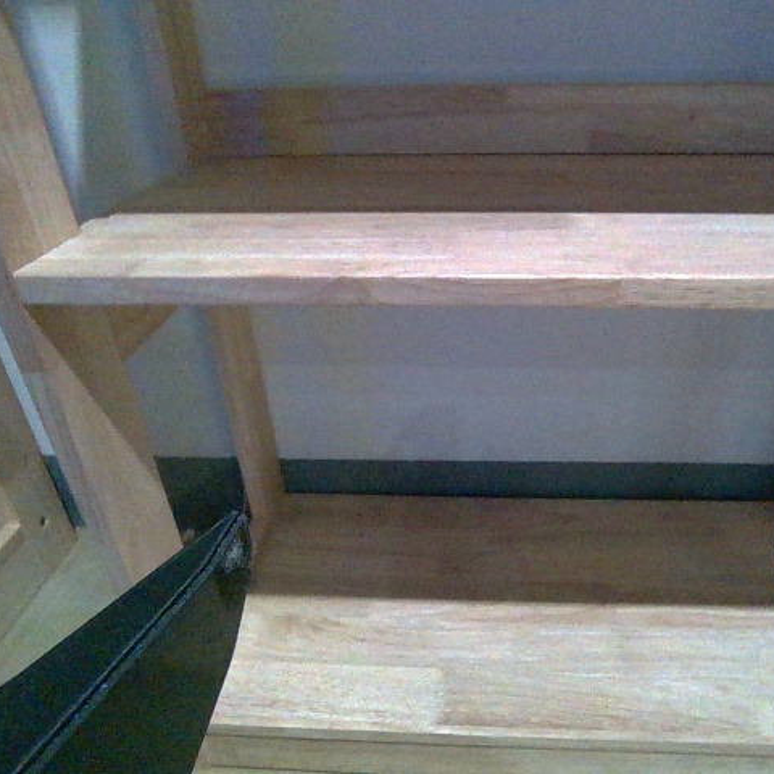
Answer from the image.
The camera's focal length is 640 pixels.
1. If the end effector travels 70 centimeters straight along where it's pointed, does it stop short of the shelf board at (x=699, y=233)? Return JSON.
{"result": false}
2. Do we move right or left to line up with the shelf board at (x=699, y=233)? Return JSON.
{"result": "right"}
